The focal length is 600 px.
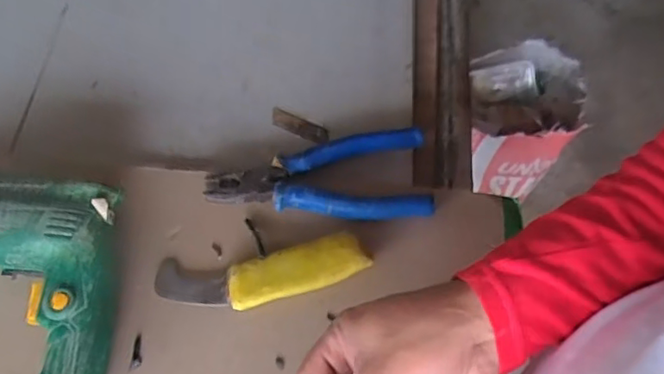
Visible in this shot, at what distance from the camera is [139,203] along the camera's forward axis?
1.673 feet

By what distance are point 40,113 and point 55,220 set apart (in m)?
0.167

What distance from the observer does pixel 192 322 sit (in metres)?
0.454

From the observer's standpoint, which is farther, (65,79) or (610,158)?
(610,158)

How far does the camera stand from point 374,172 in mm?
514

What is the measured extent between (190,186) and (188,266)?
7.1cm

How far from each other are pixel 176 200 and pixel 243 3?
223mm

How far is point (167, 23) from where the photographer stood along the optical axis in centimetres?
60.6

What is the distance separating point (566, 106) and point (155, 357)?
0.960 metres

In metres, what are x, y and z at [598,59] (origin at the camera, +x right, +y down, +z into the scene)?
(0.745, -0.355, 1.679)

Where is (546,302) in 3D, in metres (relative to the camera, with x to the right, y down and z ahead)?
(0.113, 0.061, 0.317)

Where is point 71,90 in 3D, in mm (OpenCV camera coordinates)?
(-251, -93, 579)

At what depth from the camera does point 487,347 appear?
318mm

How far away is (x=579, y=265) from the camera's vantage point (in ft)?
1.025

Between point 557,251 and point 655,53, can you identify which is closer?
point 557,251

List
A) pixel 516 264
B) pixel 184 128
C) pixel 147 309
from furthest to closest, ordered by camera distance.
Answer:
pixel 184 128 > pixel 147 309 > pixel 516 264

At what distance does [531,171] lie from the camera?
1153 millimetres

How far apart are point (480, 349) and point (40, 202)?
330mm

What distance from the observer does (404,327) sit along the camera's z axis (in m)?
0.313

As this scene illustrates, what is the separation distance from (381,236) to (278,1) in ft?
0.918

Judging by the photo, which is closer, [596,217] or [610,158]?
[596,217]

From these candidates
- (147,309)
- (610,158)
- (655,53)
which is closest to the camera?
(147,309)

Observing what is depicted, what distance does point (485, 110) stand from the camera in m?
1.127
